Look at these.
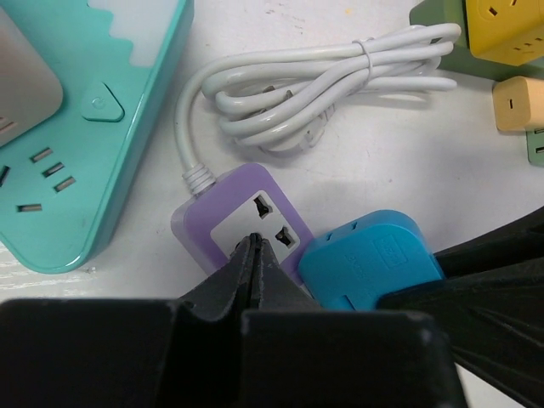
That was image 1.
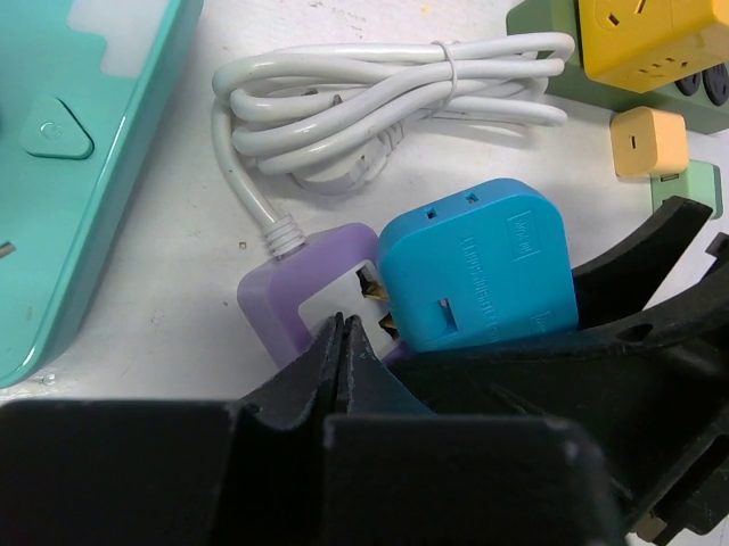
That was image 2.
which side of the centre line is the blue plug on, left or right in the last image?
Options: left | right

right

